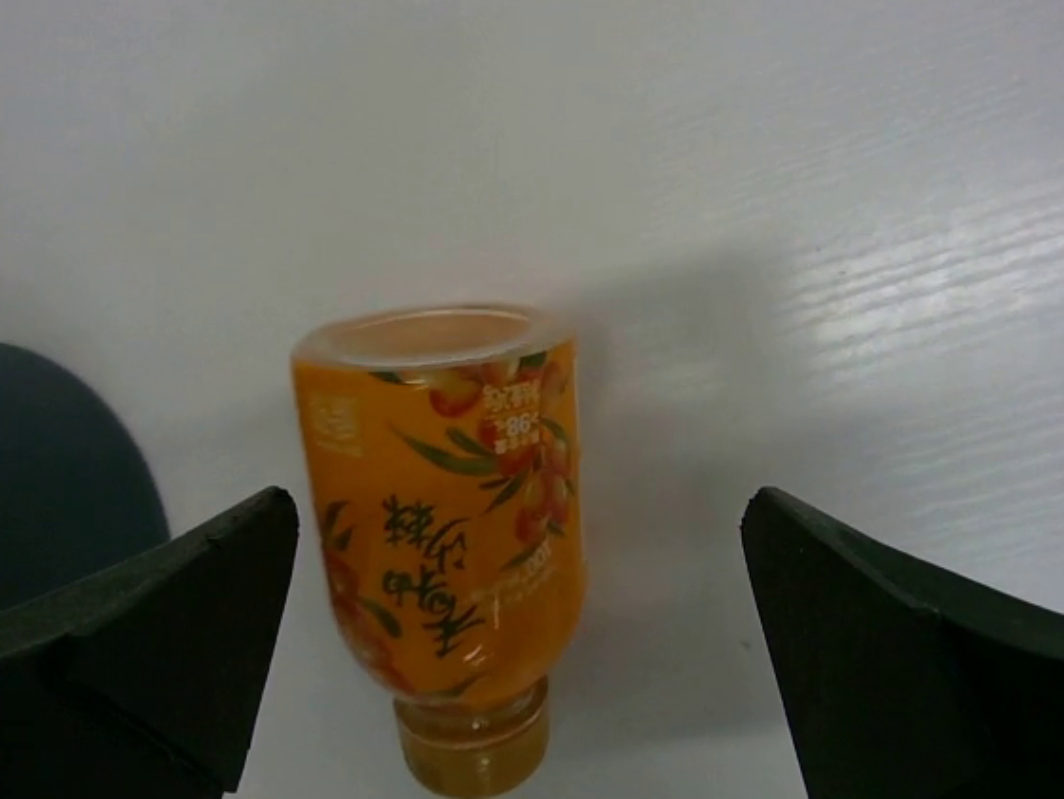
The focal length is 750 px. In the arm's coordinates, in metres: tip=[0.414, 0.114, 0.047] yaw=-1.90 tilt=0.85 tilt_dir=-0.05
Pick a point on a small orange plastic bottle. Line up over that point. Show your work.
Small orange plastic bottle: pixel (454, 500)
Going straight down, the gripper lands at: (519, 503)
Offset right in the image ~ -0.010 m
Offset up in the image ~ 0.002 m
Image right, in the arm's axes = (cos(yaw), sin(yaw)) = (cos(-1.90), sin(-1.90)) = (-0.323, -0.946)
Image up, in the arm's axes = (-sin(yaw), cos(yaw)) = (0.946, -0.323)
Move = offset right * image right + offset up * image up = -0.010 * (-0.323, -0.946) + 0.002 * (0.946, -0.323) = (0.005, 0.009) m
Target = tip + move = (0.414, 0.114) + (0.005, 0.009) = (0.419, 0.123) m
Distance to move = sqrt(0.005**2 + 0.009**2) = 0.010 m
Lined up before moving (within 0.02 m)? 0.010 < 0.02, so yes
